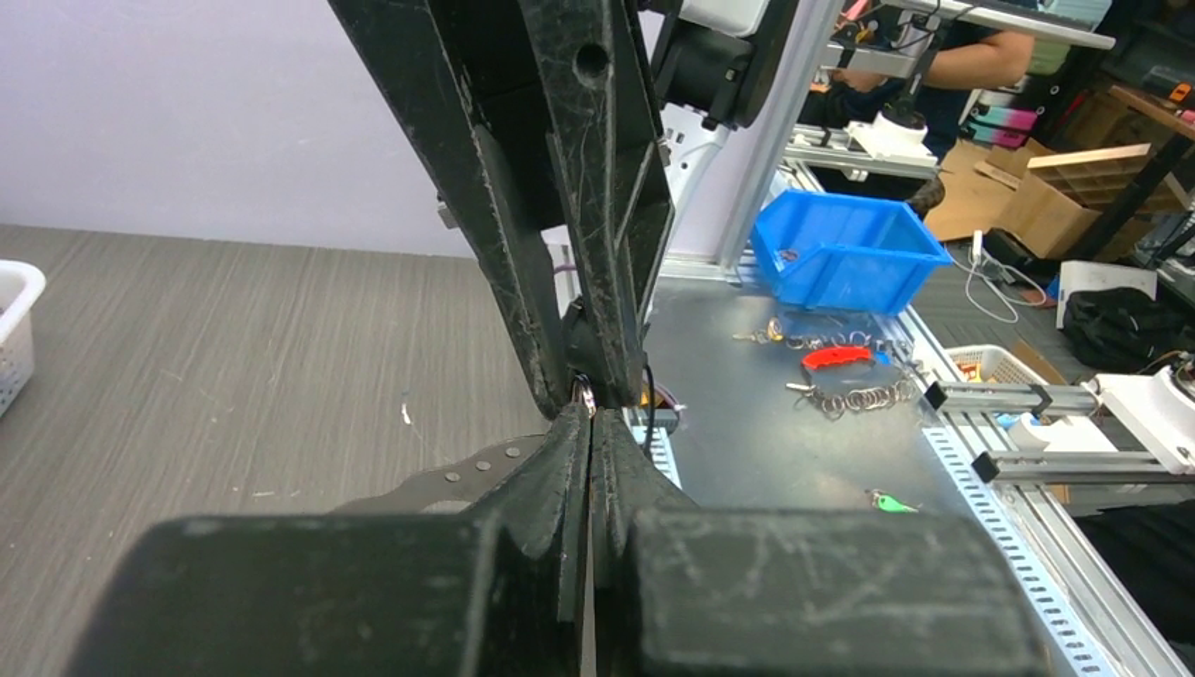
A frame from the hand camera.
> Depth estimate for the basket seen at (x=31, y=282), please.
53.4 cm
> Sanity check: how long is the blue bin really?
26.2 cm
